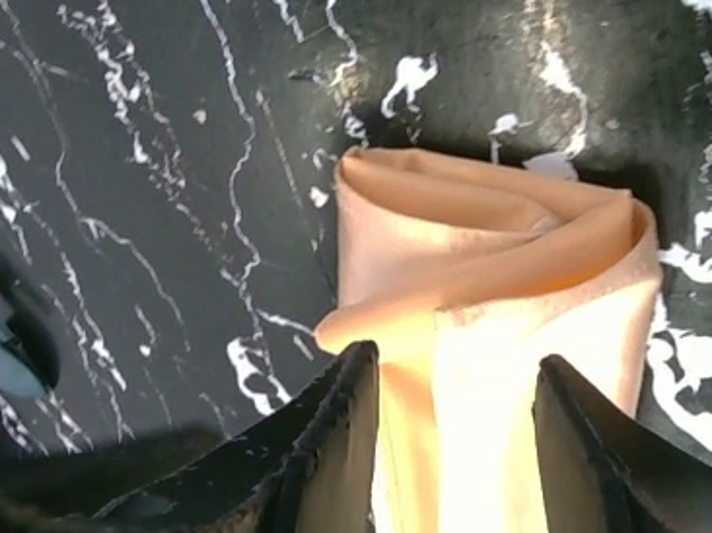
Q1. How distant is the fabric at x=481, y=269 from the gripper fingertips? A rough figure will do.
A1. Something like 4 centimeters.

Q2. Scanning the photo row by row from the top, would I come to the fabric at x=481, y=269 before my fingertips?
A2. Yes.

